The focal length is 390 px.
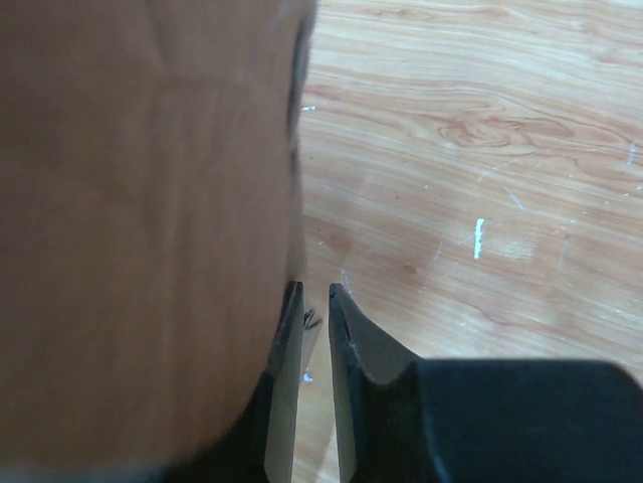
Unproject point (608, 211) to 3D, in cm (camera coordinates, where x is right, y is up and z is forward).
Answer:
(17.5, 1.6, 23.4)

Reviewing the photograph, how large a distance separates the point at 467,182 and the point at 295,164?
0.387 feet

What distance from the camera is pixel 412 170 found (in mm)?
270

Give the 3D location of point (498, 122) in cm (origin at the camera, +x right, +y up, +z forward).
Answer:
(12.1, 7.8, 26.0)

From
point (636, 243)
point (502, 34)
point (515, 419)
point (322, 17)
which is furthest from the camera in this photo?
point (322, 17)

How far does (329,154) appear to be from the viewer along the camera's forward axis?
0.289 metres

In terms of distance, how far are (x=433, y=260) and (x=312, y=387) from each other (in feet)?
0.382

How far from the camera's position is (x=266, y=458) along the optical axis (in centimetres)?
6.7

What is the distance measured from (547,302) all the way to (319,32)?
25.6 centimetres

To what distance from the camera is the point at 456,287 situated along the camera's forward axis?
248mm

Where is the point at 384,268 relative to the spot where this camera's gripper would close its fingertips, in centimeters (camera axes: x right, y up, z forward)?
(5.0, 0.0, 11.4)

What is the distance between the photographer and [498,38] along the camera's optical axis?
27.1 cm

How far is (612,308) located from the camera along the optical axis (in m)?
0.224

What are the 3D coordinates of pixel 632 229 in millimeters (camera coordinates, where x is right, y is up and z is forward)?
(186, 5, 228)

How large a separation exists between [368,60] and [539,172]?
0.146m

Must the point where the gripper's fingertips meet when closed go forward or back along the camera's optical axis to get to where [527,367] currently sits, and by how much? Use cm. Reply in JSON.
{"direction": "back", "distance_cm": 11.5}

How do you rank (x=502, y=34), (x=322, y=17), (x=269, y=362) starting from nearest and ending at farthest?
(x=269, y=362), (x=502, y=34), (x=322, y=17)

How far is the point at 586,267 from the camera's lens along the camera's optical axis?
0.231 metres

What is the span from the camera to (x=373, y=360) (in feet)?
0.254

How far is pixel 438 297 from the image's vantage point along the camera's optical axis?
0.822ft

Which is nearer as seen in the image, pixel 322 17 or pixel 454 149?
pixel 454 149

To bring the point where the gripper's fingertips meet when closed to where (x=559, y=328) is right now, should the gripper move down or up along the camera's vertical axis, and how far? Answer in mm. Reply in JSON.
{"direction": "down", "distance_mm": 33}

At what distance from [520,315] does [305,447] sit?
0.526ft

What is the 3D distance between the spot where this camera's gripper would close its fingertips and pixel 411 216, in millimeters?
139

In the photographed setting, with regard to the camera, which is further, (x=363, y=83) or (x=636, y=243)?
(x=363, y=83)

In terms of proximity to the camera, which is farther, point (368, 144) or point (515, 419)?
point (368, 144)

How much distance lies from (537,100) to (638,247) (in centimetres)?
11.0
